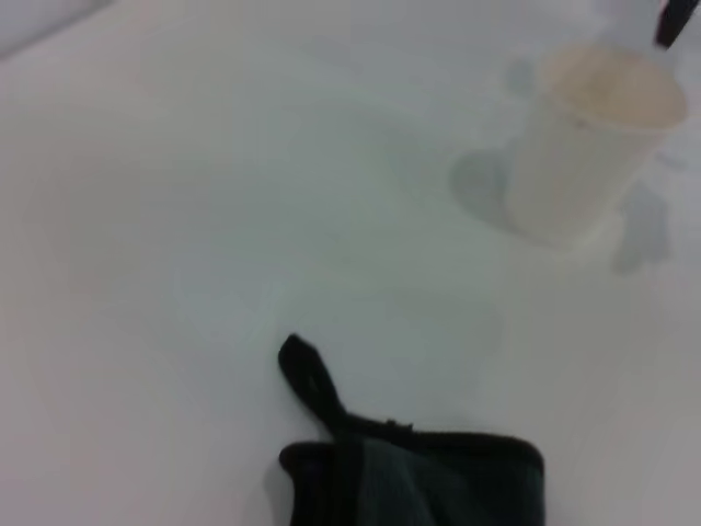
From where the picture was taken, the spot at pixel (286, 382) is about 271 mm away.
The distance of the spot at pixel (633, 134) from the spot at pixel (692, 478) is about 143 mm.
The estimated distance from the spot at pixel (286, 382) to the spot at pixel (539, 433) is 105 mm.
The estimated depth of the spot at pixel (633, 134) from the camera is 286 mm.
